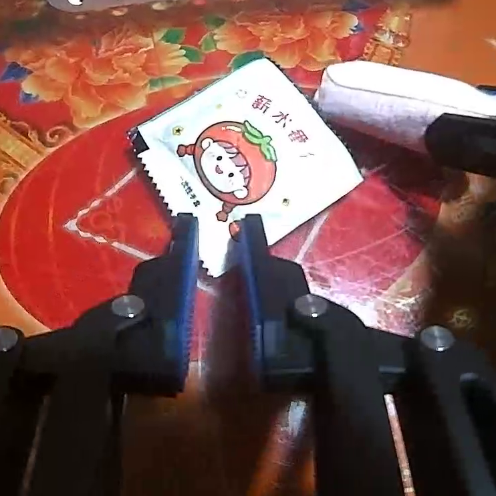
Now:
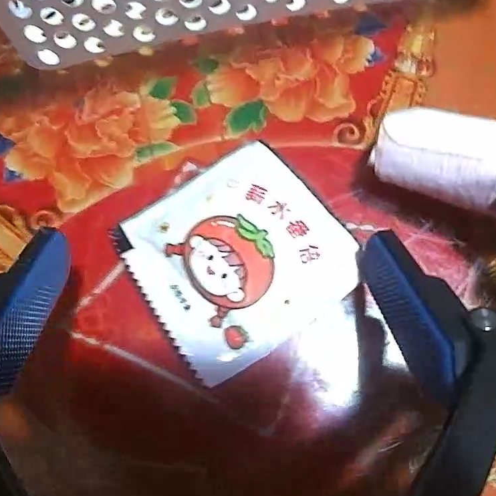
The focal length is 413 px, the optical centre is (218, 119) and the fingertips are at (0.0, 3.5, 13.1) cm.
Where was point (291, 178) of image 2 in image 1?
[294, 92]
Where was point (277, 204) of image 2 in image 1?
[280, 113]
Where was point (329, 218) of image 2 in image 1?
[327, 130]
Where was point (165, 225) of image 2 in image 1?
[179, 128]
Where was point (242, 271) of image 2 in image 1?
[247, 171]
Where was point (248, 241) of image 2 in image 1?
[253, 145]
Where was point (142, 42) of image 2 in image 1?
out of view
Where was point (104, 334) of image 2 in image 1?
[112, 233]
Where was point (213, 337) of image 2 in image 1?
[219, 231]
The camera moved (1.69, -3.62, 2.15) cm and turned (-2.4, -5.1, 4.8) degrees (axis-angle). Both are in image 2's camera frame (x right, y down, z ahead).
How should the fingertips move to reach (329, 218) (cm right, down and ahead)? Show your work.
In image 1: (327, 130)
Lens distortion: small
Corrected for the turn = (327, 130) rotated by (2.4, 5.1, -4.8) degrees = (367, 102)
Disparity in y = 102 - 218 = -116 px
Pixels from centre = 102 - 119 = -17 px
Depth = (focal length * move down - pixels from centre * move ahead) / disparity = (413 * (-3.62) - (-17) * 2.15) / (-116) = (-1495.06 - (-36.55)) / (-116) = -1458.51 / (-116) = 12.6 cm
Right of the camera ~ 3.6 cm
Down from the camera ~ 3.2 cm
Offset = (right, down, depth) - fingertips = (3.6, 3.2, 12.6) - (0.0, 3.5, 13.1) = (3.6, -0.3, -0.5) cm
Would closing now pinch that exact spot? maybe
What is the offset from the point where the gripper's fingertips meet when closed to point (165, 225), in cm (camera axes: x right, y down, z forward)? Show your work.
In image 1: (179, 128)
Lens distortion: small
Corrected for the turn = (179, 128) rotated by (2.4, 5.1, -4.8) degrees = (216, 112)
Disparity in y = 112 - 225 = -113 px
Pixels from centre = 112 - 119 = -7 px
Depth = (focal length * move down - pixels from centre * move ahead) / disparity = (413 * (-3.62) - (-7) * 2.15) / (-113) = (-1495.06 - (-15.05)) / (-113) = -1480.01 / (-113) = 13.1 cm
Right of the camera = (x - centre x) * depth / focal length = (165 - 218) * 13.1 / 413 = -1.7 cm
Down from the camera = (y - centre y) * depth / focal length = (225 - 119) * 13.1 / 413 = 3.4 cm
Offset = (right, down, depth) - fingertips = (-1.7, 3.4, 13.1) - (0.0, 3.5, 13.1) = (-1.7, -0.1, 0.0) cm
Would closing now pinch that exact spot? yes
